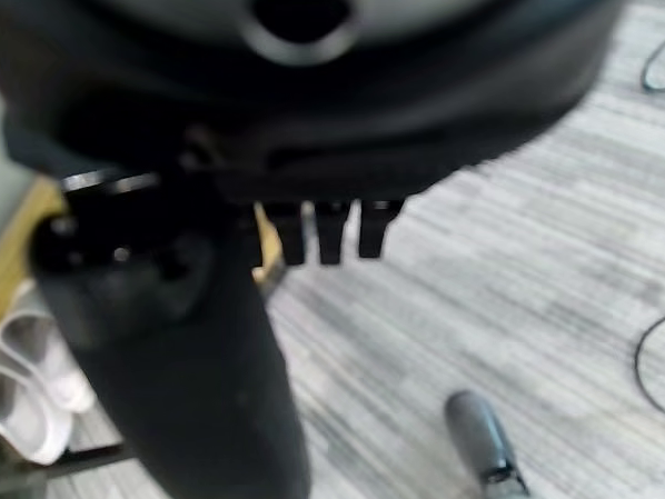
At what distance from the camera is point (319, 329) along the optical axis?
2.082ft

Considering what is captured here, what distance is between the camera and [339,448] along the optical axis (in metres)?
0.554

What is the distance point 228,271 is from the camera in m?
0.070

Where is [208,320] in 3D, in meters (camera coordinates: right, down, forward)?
(-0.025, 0.014, 0.066)

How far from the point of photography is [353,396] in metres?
0.571

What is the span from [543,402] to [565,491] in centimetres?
11.2

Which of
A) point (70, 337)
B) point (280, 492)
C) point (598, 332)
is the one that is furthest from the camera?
point (598, 332)

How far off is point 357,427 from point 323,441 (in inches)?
2.76

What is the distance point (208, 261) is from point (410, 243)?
1.875 feet

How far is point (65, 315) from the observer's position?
2.37 inches

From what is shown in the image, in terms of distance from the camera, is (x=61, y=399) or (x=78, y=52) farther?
(x=61, y=399)

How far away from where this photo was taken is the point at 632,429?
42.9 cm

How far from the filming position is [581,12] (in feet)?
0.147

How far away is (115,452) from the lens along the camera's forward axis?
1.564ft

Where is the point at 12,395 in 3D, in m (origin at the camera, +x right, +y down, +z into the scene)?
(-0.425, 0.194, 0.426)

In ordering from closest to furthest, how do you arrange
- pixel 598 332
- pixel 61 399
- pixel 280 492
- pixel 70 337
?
1. pixel 70 337
2. pixel 280 492
3. pixel 61 399
4. pixel 598 332

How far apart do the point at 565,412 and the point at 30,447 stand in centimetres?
68.6

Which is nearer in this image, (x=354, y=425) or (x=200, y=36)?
(x=200, y=36)

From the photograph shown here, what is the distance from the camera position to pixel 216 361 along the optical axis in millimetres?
70

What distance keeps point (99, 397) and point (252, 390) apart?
1.28 inches

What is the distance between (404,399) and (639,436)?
303mm

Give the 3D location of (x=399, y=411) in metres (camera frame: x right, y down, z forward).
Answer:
(0.108, 0.264, 0.534)

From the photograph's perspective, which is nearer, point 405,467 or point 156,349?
point 156,349
